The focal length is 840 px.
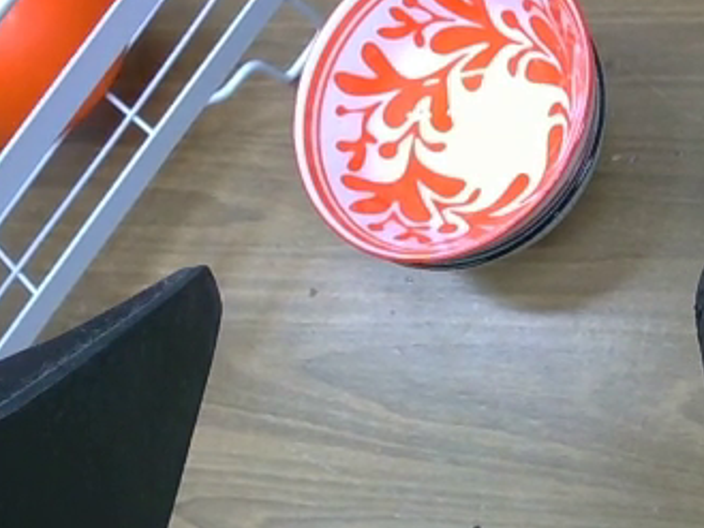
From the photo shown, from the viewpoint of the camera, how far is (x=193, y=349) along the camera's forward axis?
145 mm

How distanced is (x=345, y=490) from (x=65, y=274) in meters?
0.15

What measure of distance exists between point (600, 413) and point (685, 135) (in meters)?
0.11

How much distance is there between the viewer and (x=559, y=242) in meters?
0.33

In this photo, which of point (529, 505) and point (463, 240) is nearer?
point (463, 240)

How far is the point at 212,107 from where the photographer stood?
42.0 centimetres

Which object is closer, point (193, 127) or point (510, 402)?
point (510, 402)

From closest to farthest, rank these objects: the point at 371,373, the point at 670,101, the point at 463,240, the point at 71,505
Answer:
the point at 71,505 < the point at 463,240 < the point at 670,101 < the point at 371,373

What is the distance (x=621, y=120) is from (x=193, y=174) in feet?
0.67

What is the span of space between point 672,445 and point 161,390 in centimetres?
22.1

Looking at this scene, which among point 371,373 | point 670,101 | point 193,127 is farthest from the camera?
point 193,127

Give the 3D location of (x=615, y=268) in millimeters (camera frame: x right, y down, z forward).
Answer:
(101, 2, 314)

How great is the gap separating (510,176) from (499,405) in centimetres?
8.9

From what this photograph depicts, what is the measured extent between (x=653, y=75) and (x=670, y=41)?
0.02 m

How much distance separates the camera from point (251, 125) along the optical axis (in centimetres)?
40.7

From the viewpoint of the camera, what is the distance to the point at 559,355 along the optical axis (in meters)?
0.32

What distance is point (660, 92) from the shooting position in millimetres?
317

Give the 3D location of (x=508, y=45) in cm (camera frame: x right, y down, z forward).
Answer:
(5.9, -8.2, 30.8)

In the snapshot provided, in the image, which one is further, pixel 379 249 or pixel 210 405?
pixel 210 405

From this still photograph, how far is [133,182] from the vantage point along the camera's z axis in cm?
36.6

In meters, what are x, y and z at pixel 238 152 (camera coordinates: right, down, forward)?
(-0.052, -0.053, 0.407)

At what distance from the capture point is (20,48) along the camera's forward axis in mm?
351

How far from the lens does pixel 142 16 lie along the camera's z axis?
1.029 feet
